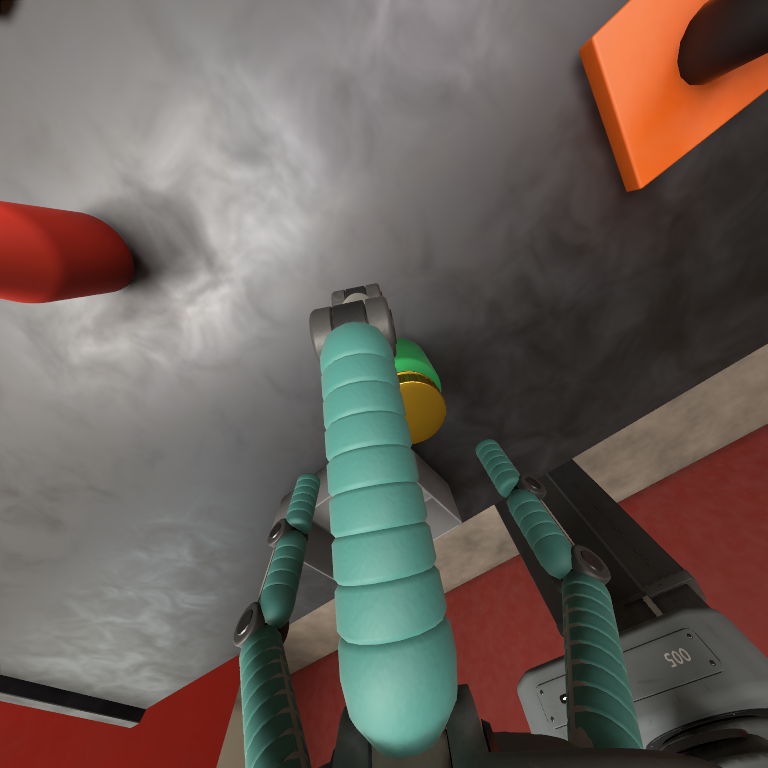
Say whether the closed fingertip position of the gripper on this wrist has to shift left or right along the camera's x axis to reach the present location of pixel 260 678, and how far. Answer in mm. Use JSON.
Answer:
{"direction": "left", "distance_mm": 45}

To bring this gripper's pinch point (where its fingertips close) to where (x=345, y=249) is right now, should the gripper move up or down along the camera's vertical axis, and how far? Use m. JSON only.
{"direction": "up", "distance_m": 0.142}

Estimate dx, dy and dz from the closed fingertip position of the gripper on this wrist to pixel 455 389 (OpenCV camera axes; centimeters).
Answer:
(7.8, -1.7, 13.4)

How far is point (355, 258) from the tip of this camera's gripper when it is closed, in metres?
0.155

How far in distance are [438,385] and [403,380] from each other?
0.047m

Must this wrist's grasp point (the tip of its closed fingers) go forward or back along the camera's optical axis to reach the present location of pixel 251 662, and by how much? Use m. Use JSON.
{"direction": "back", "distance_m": 0.075}

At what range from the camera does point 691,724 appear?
0.989 feet

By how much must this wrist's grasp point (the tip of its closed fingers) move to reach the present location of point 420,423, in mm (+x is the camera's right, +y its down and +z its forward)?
(26, 7, 35)

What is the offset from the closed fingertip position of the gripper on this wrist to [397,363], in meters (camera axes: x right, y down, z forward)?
(0.008, -0.040, 0.044)

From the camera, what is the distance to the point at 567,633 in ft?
0.301

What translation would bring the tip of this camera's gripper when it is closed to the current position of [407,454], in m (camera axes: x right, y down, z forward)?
(0.002, -0.012, -0.129)

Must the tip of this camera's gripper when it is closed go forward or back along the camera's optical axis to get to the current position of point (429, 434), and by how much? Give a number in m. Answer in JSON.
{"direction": "forward", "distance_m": 0.040}

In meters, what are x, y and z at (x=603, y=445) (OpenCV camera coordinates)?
(1.201, 0.336, 1.497)

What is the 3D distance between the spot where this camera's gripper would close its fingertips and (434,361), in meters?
0.137

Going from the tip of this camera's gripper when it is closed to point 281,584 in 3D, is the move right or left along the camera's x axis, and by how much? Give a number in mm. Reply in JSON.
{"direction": "left", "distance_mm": 49}

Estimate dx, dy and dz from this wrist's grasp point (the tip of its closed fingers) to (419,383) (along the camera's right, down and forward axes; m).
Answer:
(0.023, -0.024, 0.020)

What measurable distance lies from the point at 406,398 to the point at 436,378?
42mm

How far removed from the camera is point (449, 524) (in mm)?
327

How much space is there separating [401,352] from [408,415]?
58 mm

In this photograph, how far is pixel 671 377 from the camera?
12.67 inches
